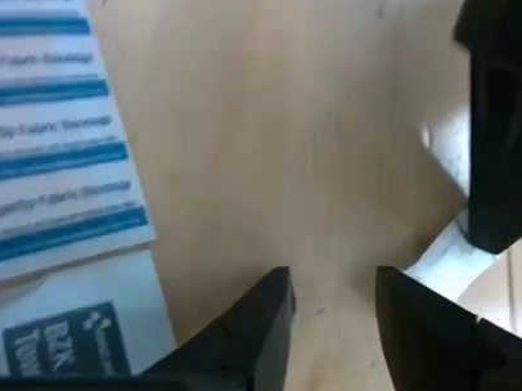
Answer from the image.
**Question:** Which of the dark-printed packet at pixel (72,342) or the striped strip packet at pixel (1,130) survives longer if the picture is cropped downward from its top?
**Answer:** the dark-printed packet

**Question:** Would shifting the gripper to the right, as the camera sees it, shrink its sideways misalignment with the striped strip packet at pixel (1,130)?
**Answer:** no

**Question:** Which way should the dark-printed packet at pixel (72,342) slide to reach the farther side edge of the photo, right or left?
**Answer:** right

